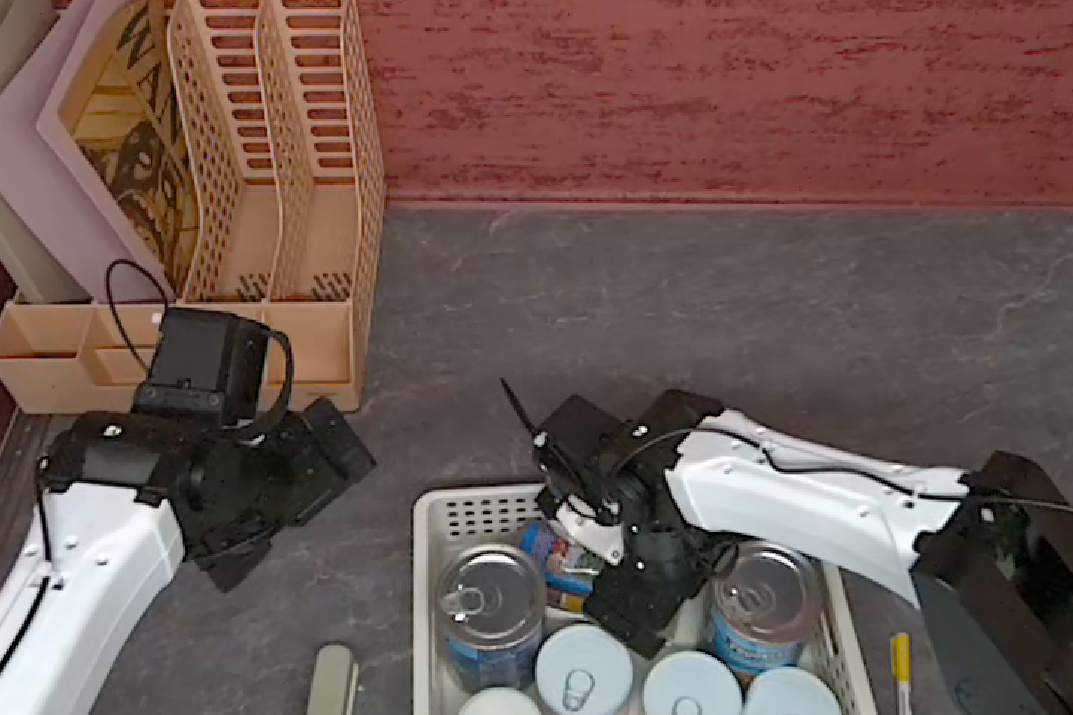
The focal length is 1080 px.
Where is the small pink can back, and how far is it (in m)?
(690, 700), 0.819 m
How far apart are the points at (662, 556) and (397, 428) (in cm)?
36.2
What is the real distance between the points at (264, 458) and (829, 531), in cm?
37.6
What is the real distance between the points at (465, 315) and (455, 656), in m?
0.416
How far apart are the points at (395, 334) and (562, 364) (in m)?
0.176
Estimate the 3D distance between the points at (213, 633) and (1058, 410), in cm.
82.0
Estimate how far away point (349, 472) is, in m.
0.752
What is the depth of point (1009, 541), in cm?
57.8
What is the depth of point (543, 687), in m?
0.830
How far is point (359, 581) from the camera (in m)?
0.946
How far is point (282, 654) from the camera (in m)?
0.905
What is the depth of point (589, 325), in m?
1.131
